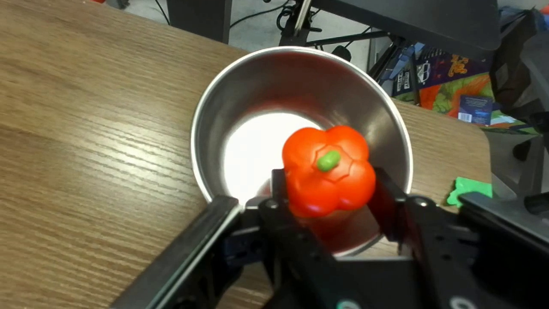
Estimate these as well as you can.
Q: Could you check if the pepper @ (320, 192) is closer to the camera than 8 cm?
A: no
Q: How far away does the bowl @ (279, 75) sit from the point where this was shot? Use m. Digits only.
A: 0.204
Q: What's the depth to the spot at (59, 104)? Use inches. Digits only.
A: 8.0
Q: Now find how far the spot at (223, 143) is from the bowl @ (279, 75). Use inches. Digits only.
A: 2.3
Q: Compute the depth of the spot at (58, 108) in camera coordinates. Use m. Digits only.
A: 0.201
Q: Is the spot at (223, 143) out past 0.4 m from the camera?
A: no
